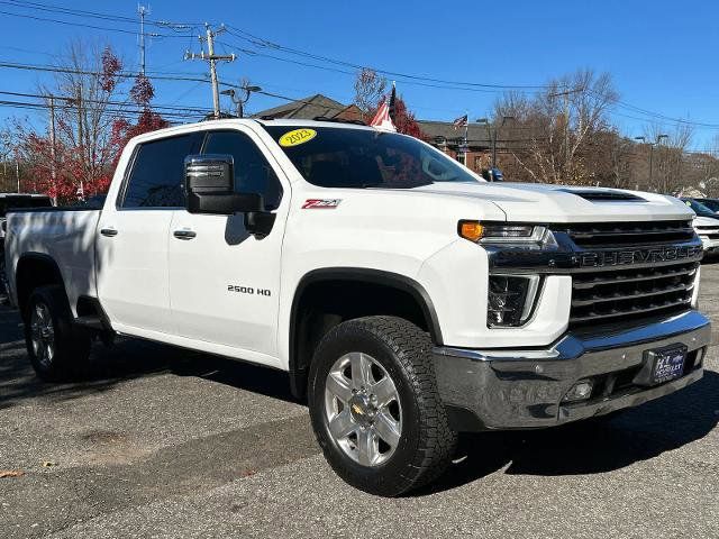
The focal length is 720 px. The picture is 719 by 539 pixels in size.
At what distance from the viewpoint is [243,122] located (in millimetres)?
4688

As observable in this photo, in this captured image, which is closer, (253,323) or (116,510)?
(116,510)

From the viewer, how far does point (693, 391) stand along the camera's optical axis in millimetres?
5609

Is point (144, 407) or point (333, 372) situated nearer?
point (333, 372)

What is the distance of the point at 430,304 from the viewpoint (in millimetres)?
3270

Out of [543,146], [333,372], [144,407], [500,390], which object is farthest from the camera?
[543,146]

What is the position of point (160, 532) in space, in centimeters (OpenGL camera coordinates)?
(-92, -122, -332)

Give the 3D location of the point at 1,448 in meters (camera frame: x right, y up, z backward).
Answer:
(-2.28, -1.14, -4.57)

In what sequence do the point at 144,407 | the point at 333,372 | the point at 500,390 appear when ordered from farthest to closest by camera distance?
the point at 144,407, the point at 333,372, the point at 500,390

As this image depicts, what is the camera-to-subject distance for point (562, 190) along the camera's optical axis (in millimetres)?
3814

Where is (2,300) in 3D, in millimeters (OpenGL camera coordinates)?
(-6202, -537, -12477)

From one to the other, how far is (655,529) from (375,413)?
139cm

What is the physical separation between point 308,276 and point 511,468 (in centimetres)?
159

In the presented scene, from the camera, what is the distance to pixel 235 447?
4465 mm

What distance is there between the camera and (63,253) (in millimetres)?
6008

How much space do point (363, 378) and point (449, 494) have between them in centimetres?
74

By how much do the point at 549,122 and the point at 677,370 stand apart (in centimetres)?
5042

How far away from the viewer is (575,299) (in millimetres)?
3293

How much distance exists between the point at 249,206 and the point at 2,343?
5.62 m

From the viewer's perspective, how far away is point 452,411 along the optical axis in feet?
10.6

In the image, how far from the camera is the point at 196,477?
3986 mm

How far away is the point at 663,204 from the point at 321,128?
219cm
